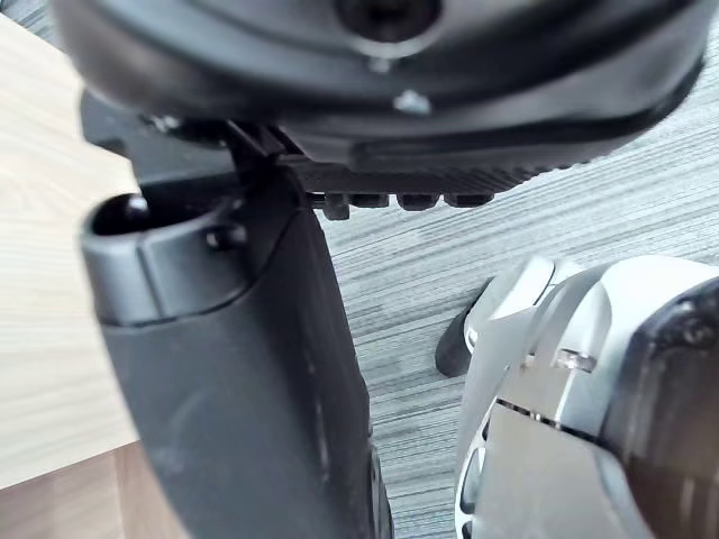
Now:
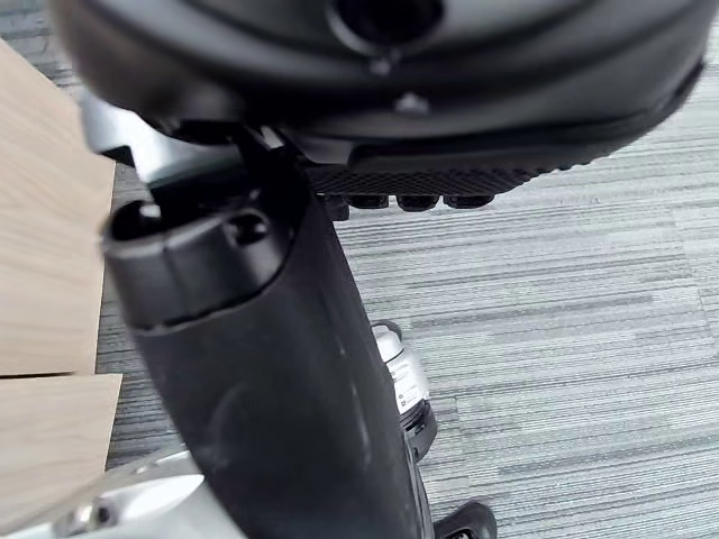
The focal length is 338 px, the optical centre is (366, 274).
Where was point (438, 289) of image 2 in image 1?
[607, 249]
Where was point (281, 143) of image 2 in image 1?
on the gripper
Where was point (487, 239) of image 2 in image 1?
[657, 179]
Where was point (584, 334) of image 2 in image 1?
out of view
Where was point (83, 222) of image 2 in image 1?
hidden
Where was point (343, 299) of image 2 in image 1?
on the gripper
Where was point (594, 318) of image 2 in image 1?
out of view
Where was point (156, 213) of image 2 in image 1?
on the gripper
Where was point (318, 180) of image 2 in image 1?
on the gripper
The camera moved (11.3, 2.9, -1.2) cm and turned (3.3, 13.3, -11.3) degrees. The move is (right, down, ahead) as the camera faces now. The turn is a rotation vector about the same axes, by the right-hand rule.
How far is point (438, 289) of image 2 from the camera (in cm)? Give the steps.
Match in image 1: (607, 249)
Lens distortion: small
With the camera's turn undone = (607, 249) rotated by (-3.3, -13.3, 11.3) degrees = (503, 305)
Shift in x = 503 - 438 = 65 px
Pixels from centre = 503 - 366 = 137 px
Depth = (focal length × move right - pixels from centre × move ahead) / shift = (338 × 11.3 - 137 × (-1.2)) / 65 = (3819.4 - (-164.4)) / 65 = 3983.8 / 65 = 61.3 cm
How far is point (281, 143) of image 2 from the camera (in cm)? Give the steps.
Match in image 1: it moves with the camera, so can't triangulate
Depth by eye ≈ 5.7 cm
